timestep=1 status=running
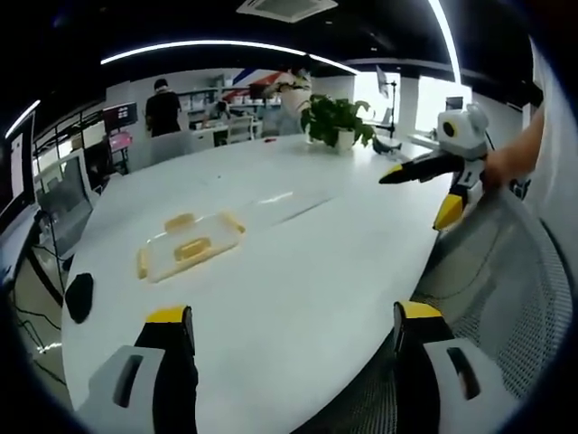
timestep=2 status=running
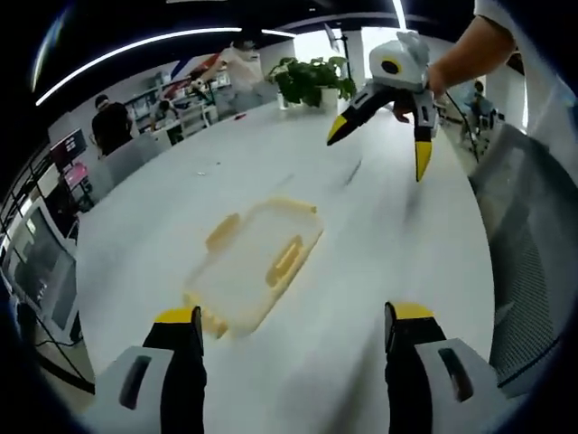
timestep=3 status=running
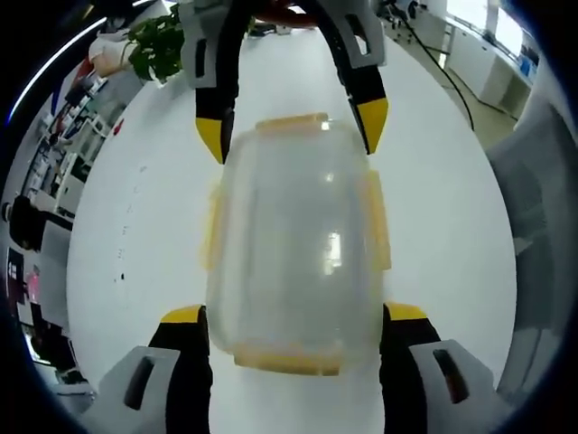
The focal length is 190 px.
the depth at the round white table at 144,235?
approx. 8.9 inches
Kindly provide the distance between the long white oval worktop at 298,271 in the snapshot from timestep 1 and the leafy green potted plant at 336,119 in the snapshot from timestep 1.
approx. 28.0 inches
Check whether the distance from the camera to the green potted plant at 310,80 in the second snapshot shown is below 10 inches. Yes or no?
no
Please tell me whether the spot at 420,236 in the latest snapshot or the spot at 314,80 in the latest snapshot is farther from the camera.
the spot at 314,80 in the latest snapshot
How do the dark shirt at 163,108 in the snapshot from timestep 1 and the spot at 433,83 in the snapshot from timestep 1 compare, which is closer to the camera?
the dark shirt at 163,108 in the snapshot from timestep 1
